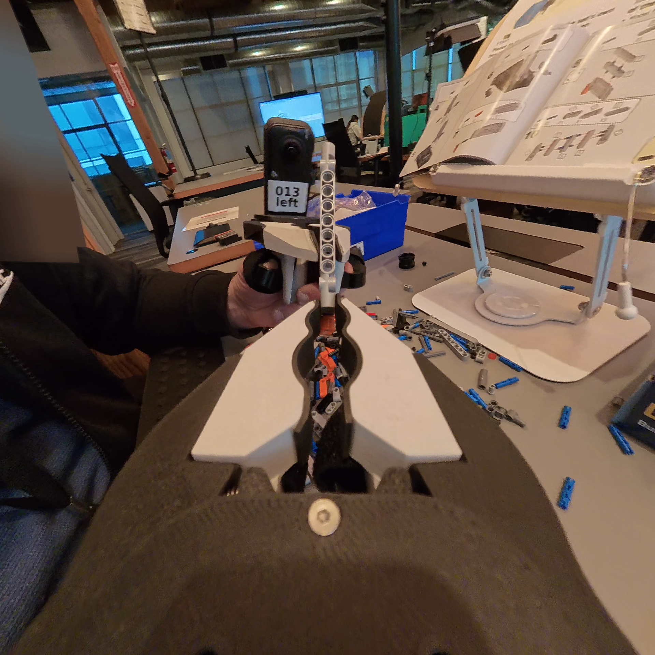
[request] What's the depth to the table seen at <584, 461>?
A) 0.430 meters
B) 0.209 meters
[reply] B
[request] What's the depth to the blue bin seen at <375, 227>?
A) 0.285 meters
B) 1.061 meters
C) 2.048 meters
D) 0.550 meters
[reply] D
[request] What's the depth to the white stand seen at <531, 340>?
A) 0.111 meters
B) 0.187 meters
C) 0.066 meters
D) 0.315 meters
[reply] D
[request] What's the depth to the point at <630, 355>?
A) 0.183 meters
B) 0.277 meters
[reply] B
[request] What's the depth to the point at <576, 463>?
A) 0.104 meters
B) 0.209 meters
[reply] B
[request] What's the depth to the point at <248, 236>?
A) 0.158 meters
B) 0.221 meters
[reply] B
